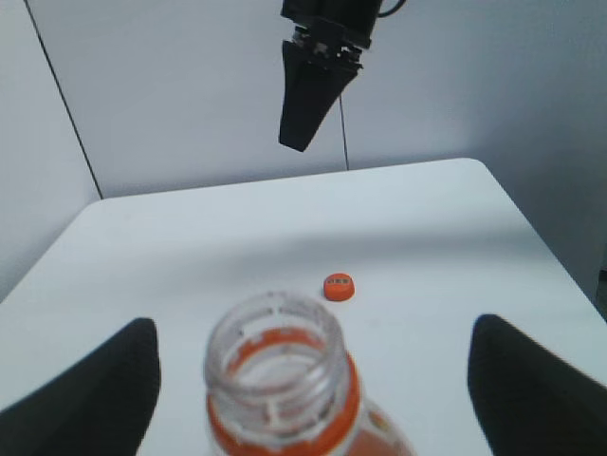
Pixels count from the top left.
Relative to the camera, point (235,293) sits at a depth of four hundred sixty-five millimetres.
Point (59,112) sits six hundred eighty-four millimetres from the camera.
Point (429,217) sits five hundred thirty-seven millimetres from the camera.
The scene depth at point (388,64) is six hundred thirty-one millimetres.
The depth of point (63,218) is six hundred seventy-eight millimetres.
